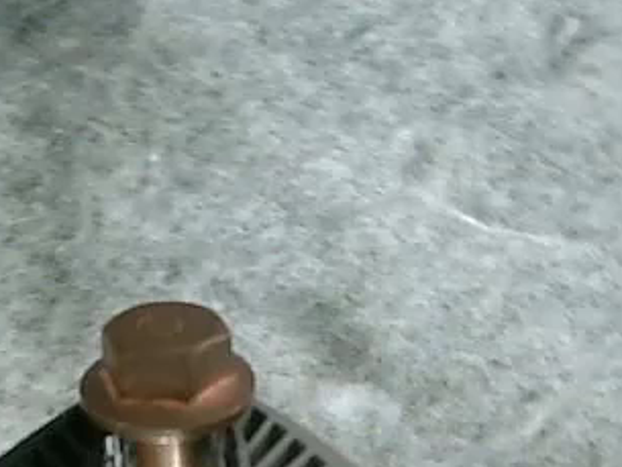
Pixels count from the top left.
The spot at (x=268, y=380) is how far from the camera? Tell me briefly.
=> The camera is separated from the spot at (x=268, y=380) by 19 centimeters.
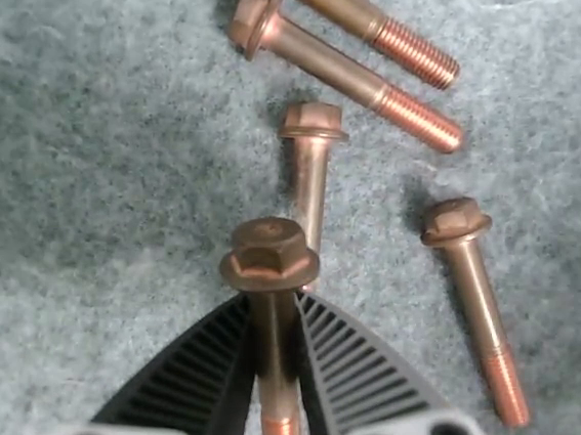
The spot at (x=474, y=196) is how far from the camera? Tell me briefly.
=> The camera is separated from the spot at (x=474, y=196) by 15 centimeters.
